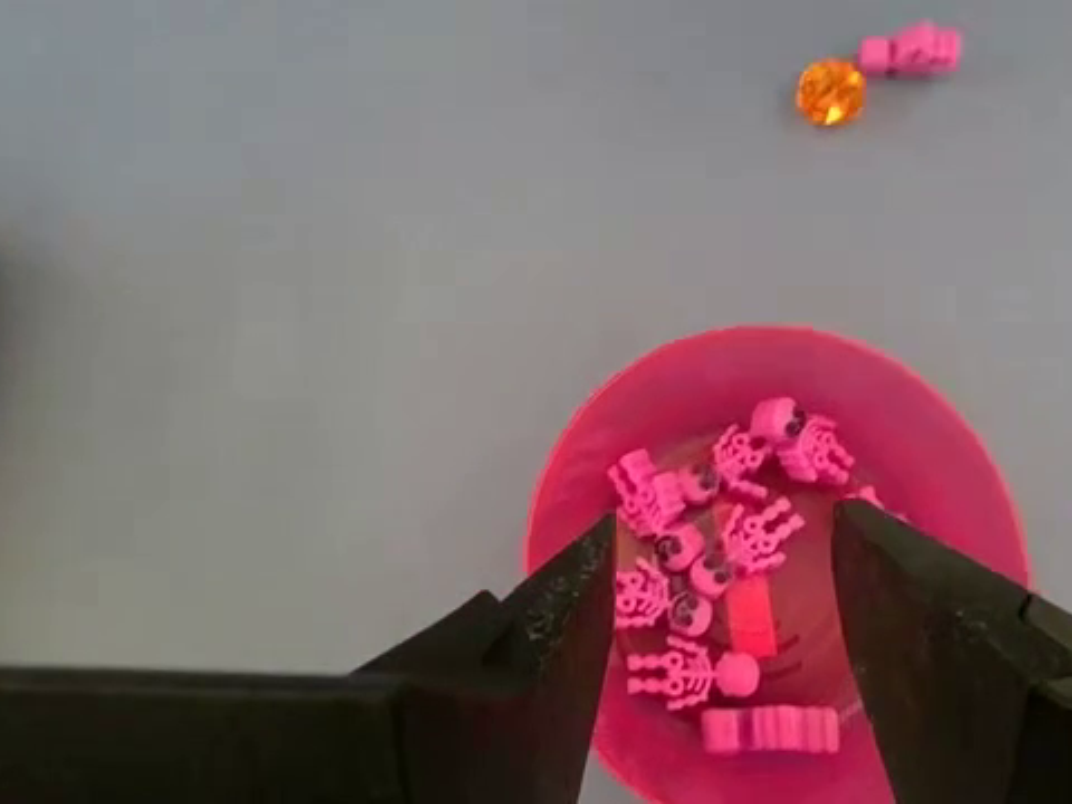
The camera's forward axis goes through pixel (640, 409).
Roughly where is the orange bead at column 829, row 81 relative to the camera, in cm? Use x forward, y right, z down for the axes and give x, y, z.
(25.7, 6.7, -11.7)
